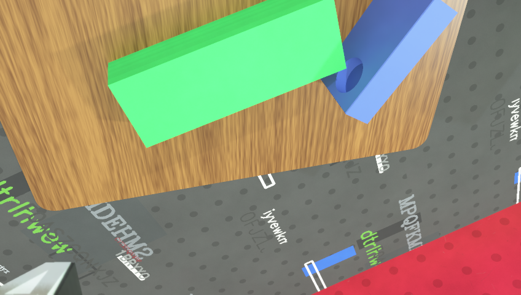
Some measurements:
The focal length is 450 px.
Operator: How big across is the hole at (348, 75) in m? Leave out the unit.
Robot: 0.024
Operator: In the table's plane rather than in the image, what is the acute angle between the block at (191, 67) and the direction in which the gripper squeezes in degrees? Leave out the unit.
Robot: 17
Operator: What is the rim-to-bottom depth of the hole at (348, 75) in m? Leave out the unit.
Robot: 0.009
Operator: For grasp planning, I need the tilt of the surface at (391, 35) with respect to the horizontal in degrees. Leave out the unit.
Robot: 90
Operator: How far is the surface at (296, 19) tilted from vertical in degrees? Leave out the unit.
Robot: 90
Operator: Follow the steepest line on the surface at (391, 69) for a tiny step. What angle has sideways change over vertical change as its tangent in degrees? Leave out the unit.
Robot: 90
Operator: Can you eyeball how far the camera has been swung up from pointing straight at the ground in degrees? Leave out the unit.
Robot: 41
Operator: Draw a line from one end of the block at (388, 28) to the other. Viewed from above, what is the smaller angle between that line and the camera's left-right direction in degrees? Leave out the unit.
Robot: 57
